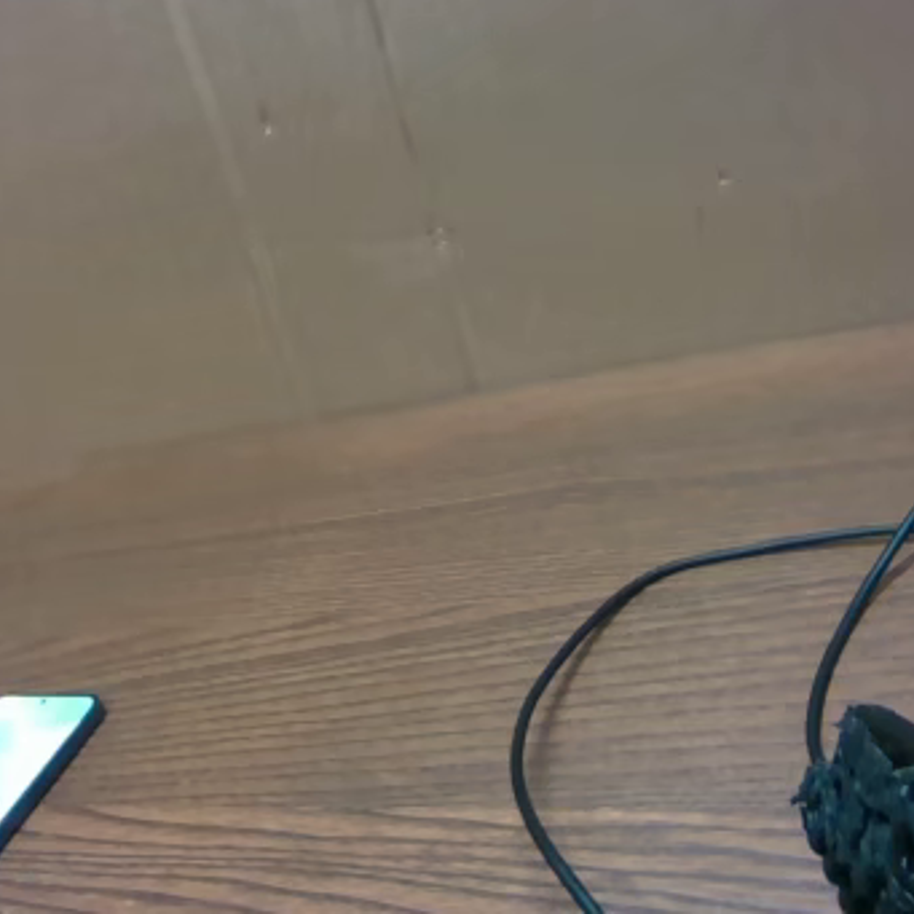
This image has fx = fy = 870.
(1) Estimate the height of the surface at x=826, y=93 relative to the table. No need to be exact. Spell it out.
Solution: fifteen centimetres
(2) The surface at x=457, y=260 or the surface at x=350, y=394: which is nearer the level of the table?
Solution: the surface at x=350, y=394
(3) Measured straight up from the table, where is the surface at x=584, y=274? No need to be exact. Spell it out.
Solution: seven centimetres
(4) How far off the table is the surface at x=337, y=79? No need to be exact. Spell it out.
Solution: twenty-four centimetres
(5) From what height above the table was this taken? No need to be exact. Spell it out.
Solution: twenty-six centimetres
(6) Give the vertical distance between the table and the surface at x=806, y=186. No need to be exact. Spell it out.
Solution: ten centimetres
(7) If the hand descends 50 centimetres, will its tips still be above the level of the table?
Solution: no
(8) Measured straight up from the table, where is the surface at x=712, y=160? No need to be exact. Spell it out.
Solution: thirteen centimetres
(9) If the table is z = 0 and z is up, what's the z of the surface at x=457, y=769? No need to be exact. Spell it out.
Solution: zero centimetres
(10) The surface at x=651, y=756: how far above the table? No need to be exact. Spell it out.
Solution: zero centimetres
